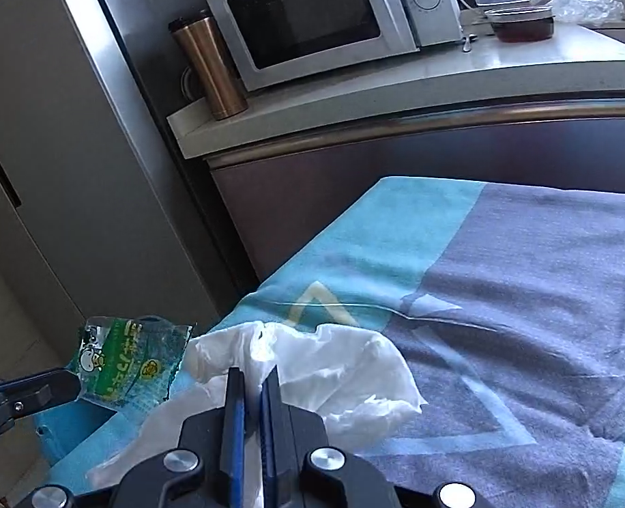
The actual distance between the tall fridge at 26,91 and the surface at 252,153 is close to 47.1cm.
The distance from the surface at 427,285 to the crumpled white tissue at 333,371 is 17.8cm.
Relative to the camera, the tall fridge at 26,91 sits at a depth of 62.9cm.
Seen from the camera, the crumpled white tissue at 333,371 lies at a depth of 14.0cm.
Measured from the camera, the farther of the surface at 524,371 and the surface at 252,153 is the surface at 252,153.
The surface at 427,285 has a depth from the camera of 30.0cm.
Of the surface at 574,384 and the surface at 213,287, the lower depth value goes to the surface at 574,384.
